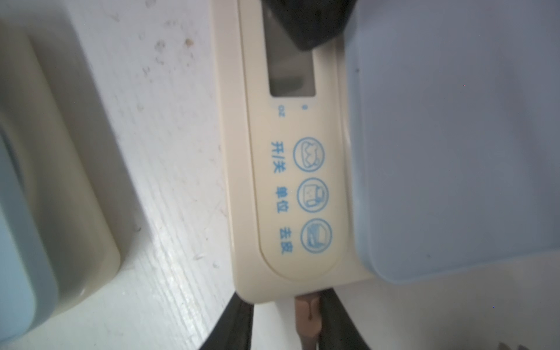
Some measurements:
The left/right displacement of the electronic scale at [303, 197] relative to the tool tip is 0.3 in to the right.
The camera sees the pink-brown connector at a depth of 3.0 in.
In the gripper's frame, the electronic scale sits relative to its pointing line, up or down, at 1.9 in up.
The left/right displacement of the pink-brown connector relative to the tool tip is 0.4 in to the right.
